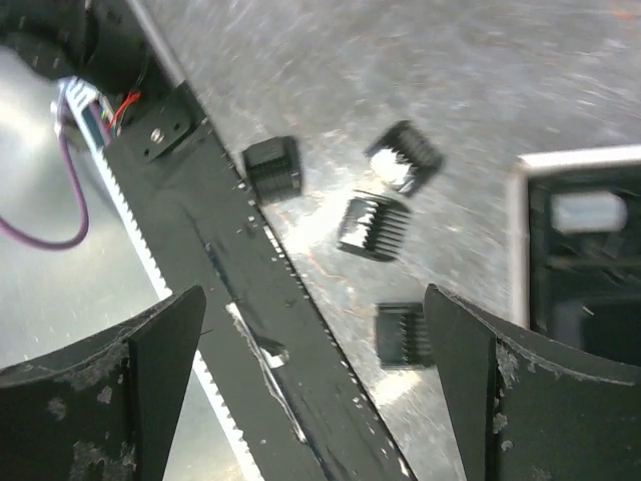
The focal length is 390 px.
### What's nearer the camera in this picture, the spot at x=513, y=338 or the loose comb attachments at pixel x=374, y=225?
the spot at x=513, y=338

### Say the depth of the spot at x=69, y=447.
approx. 70 mm

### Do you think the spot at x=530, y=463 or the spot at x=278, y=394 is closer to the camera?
the spot at x=530, y=463

